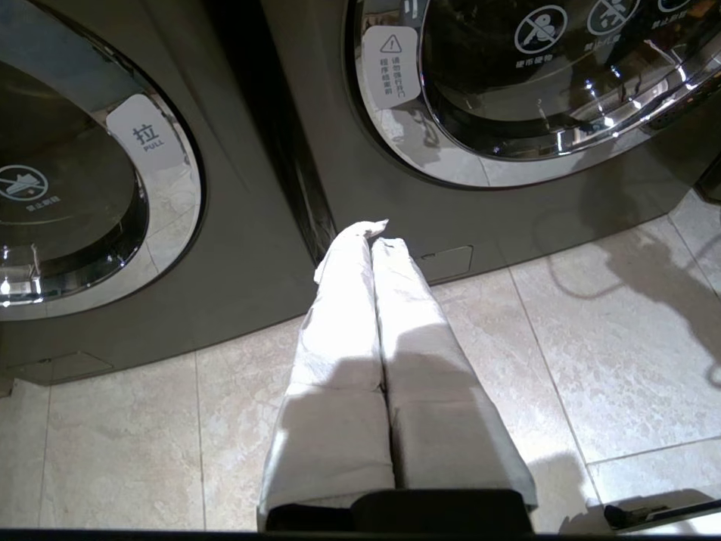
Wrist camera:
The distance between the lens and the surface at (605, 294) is 99 cm.
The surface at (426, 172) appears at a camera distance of 68 cm.
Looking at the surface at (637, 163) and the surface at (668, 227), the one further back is the surface at (668, 227).
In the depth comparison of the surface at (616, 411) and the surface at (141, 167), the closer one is the surface at (141, 167).
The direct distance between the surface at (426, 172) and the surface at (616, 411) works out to 56 cm.
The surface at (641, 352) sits 93 cm from the camera.
